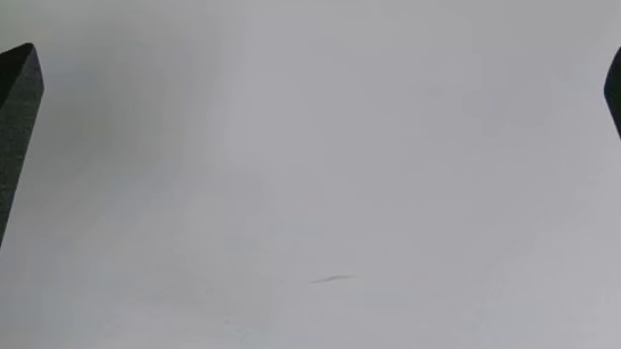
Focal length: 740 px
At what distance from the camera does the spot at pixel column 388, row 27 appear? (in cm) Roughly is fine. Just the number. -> 40
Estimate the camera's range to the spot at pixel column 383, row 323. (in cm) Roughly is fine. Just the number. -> 37
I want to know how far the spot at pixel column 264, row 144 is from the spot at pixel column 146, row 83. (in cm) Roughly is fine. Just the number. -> 6
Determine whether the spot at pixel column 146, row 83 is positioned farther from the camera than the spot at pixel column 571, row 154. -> No
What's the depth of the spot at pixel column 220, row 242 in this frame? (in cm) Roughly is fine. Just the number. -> 34
